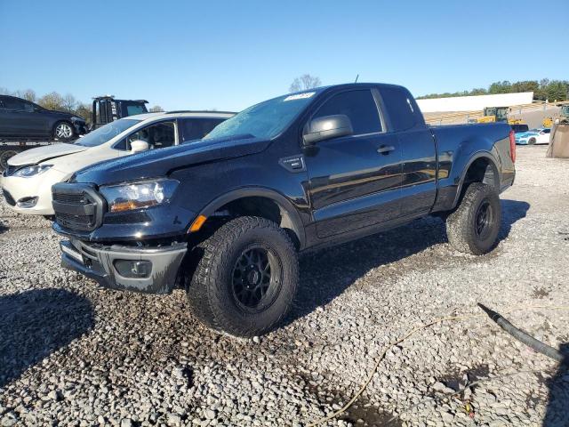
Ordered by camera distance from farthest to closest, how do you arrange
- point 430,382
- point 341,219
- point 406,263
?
point 406,263 > point 341,219 > point 430,382

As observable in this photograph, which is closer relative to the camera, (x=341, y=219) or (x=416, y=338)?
(x=416, y=338)

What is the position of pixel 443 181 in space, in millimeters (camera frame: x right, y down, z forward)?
(1651, -328, 4277)

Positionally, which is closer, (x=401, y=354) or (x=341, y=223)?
(x=401, y=354)

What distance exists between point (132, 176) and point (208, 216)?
550mm

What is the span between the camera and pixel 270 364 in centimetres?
265

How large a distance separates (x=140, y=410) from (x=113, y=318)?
47.9 inches

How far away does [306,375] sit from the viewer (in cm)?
253

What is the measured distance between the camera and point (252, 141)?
3.09m

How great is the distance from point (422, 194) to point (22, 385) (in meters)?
3.56

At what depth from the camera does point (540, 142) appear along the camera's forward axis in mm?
25516

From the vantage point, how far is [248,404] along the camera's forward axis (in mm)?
2252

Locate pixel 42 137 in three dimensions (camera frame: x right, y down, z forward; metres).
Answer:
(-7.09, -2.22, 12.02)

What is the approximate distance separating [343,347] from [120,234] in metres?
1.66

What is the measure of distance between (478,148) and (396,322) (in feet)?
8.28

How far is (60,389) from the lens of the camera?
7.86ft

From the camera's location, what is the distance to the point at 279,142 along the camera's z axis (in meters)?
3.16

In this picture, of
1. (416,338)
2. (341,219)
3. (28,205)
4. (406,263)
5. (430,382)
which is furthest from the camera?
(28,205)

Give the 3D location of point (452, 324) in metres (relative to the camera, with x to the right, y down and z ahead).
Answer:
(1.26, 0.83, 3.09)

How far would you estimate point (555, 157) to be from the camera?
15570 millimetres

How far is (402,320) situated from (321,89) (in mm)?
2092

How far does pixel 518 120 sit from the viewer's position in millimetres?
36375

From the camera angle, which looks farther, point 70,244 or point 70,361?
point 70,244
